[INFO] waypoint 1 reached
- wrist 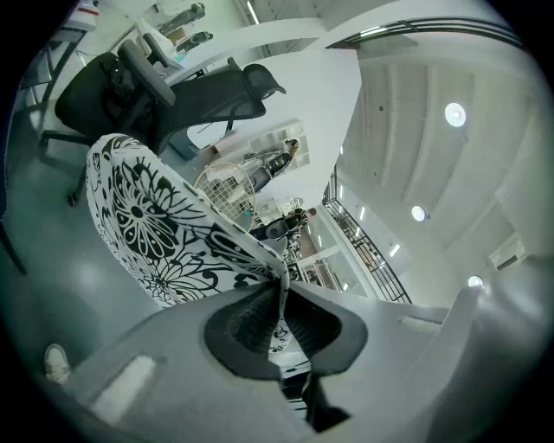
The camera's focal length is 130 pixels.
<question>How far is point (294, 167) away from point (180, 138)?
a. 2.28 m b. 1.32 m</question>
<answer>a</answer>
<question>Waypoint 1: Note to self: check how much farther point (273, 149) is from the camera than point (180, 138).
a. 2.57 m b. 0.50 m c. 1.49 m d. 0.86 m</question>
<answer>d</answer>
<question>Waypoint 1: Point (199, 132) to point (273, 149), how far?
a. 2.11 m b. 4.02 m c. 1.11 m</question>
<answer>c</answer>
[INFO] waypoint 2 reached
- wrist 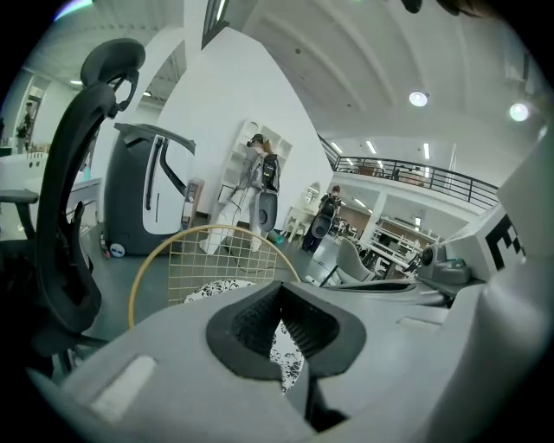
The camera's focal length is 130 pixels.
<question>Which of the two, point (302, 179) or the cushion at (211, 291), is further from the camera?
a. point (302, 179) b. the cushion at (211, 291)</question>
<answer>a</answer>
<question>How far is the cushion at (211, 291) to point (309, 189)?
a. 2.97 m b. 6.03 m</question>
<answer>a</answer>
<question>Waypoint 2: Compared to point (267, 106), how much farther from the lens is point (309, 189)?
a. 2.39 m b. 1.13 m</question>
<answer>b</answer>
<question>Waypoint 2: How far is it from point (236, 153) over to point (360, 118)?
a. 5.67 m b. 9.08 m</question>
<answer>a</answer>
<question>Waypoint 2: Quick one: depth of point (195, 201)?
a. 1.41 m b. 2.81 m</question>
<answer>a</answer>
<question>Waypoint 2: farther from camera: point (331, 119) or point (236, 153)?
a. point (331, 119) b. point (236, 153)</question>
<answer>a</answer>
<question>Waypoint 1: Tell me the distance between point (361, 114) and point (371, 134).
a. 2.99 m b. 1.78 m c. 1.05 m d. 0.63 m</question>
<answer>c</answer>
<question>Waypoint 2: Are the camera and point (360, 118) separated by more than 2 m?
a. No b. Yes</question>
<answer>b</answer>
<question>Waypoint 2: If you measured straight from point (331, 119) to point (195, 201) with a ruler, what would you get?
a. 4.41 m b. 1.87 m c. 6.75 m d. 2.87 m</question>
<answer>c</answer>
